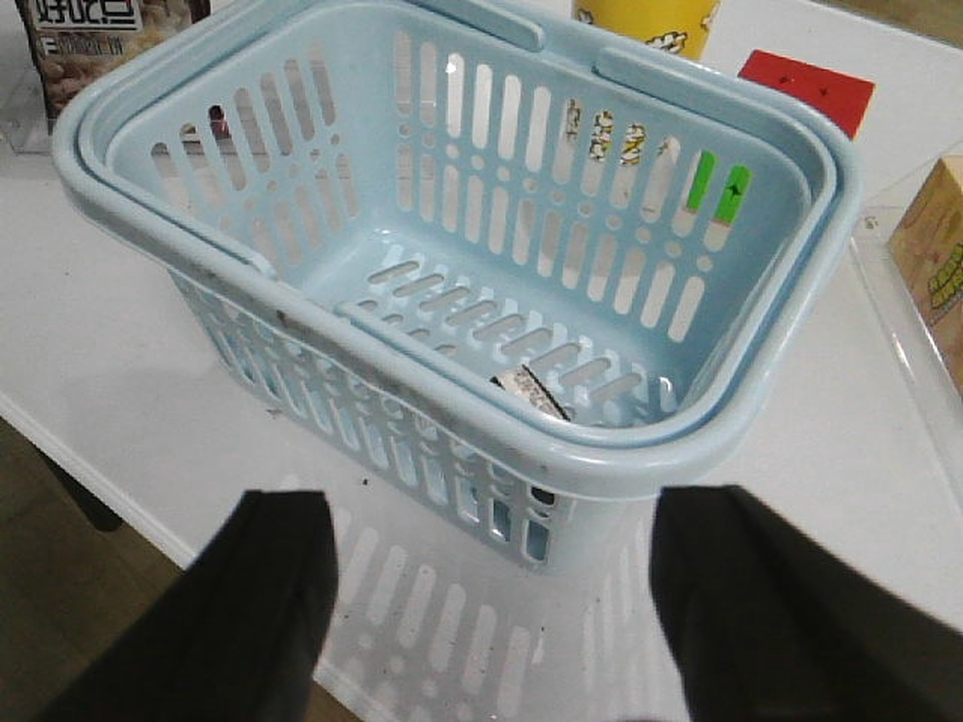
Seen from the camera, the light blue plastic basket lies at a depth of 486 mm.
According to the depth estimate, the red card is 509 mm from the camera.
